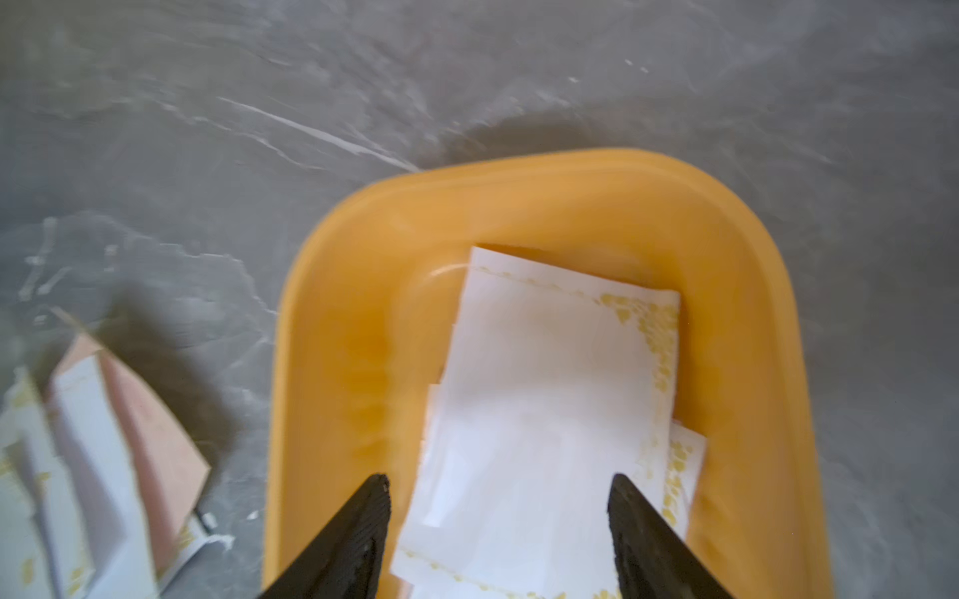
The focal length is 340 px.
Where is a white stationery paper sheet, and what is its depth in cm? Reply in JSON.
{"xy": [537, 462], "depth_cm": 14.2}
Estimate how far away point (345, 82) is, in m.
0.223
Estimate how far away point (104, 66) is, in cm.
27.6
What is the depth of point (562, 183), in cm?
12.1
